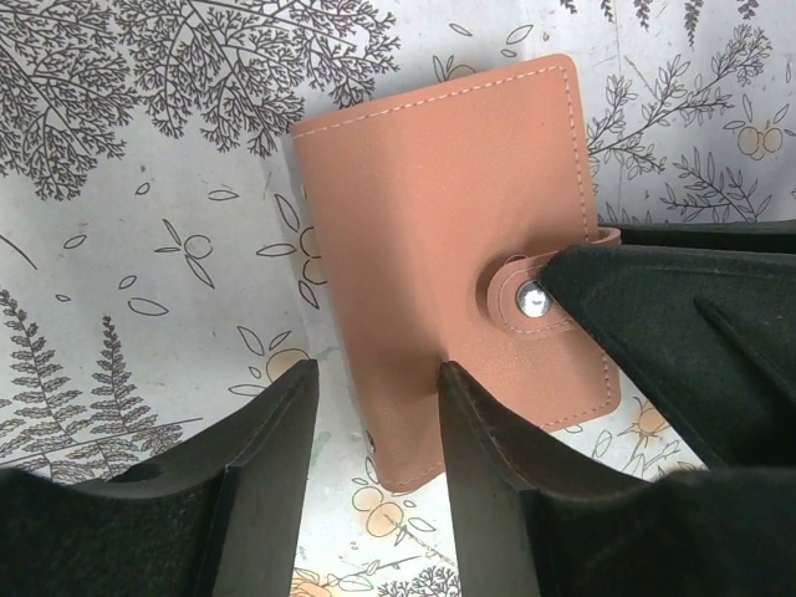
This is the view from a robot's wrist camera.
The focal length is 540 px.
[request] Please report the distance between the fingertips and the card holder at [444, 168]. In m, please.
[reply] about 0.057 m
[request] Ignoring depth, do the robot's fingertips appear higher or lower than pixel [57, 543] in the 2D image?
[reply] higher
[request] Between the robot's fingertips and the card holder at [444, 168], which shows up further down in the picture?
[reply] the robot's fingertips
